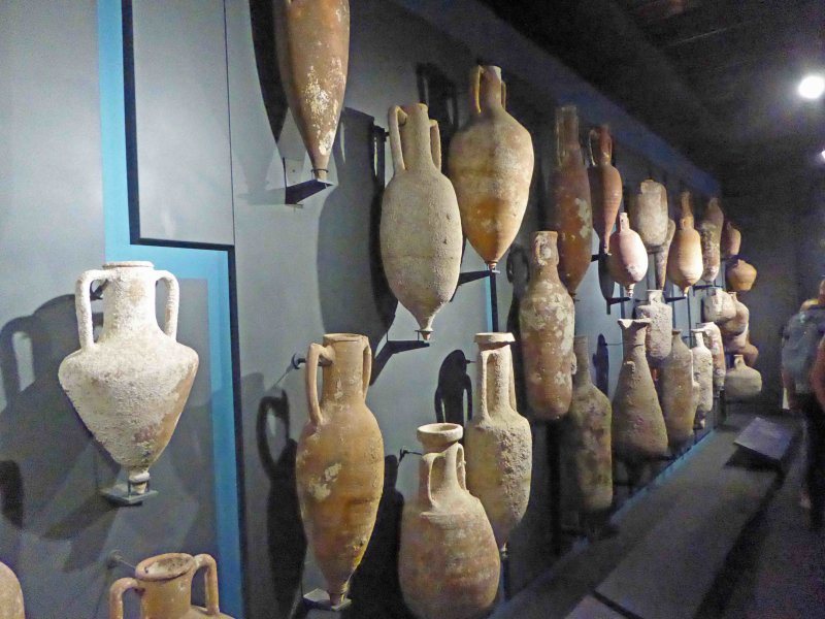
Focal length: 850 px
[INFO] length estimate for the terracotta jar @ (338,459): 3ft.
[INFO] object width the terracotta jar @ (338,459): 1ft.
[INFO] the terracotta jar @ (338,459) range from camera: 10ft.
